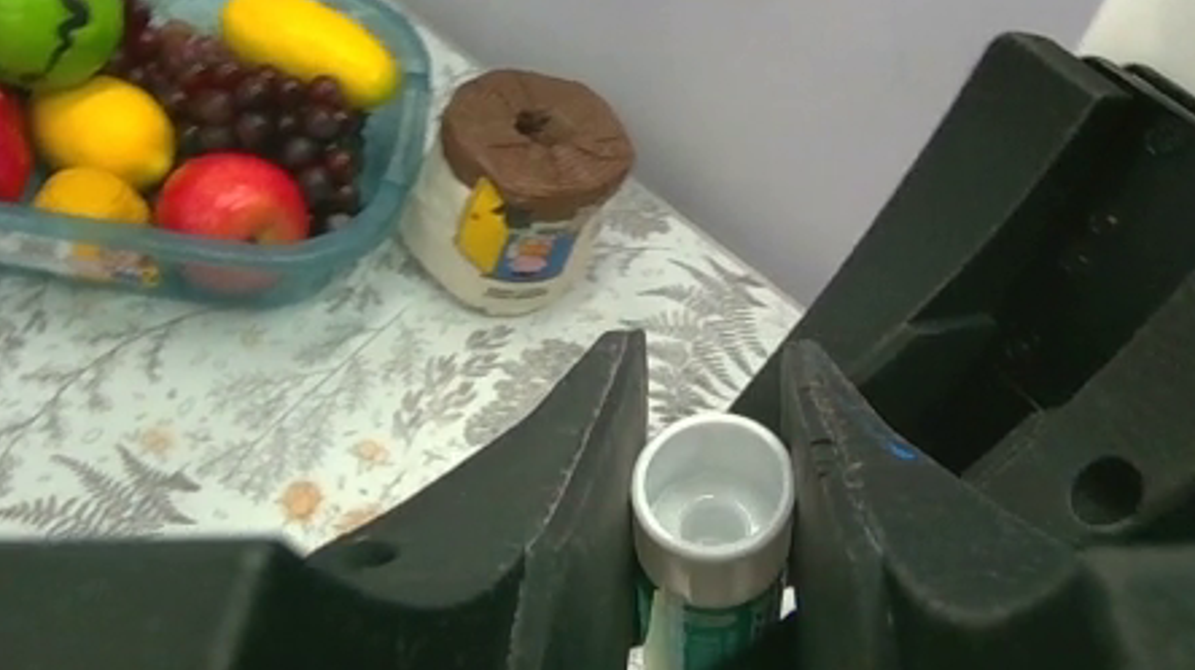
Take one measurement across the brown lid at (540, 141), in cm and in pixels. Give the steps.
Real size: about 11.0 cm
Edges: (453, 100), (623, 181)
Apparent size = sqrt((623 - 453)^2 + (181 - 100)^2) = 188 px
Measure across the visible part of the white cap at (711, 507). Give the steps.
Real size: about 2.2 cm
Edges: (711, 415), (711, 606)
Apparent size = 606 - 415 = 191 px
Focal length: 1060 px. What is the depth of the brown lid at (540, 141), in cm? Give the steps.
Depth = focal length * real size / apparent size = 1060 * 11.0 / 188 = 62.0 cm
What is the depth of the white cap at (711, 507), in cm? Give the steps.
Depth = focal length * real size / apparent size = 1060 * 2.2 / 191 = 12.2 cm
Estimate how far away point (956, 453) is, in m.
0.180
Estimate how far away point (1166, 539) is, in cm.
13.6
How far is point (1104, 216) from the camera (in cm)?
16.1
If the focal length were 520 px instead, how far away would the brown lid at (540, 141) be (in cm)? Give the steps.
Depth = focal length * real size / apparent size = 520 * 11.0 / 188 = 30.4 cm
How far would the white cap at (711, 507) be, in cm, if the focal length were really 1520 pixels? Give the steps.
Depth = focal length * real size / apparent size = 1520 * 2.2 / 191 = 17.5 cm
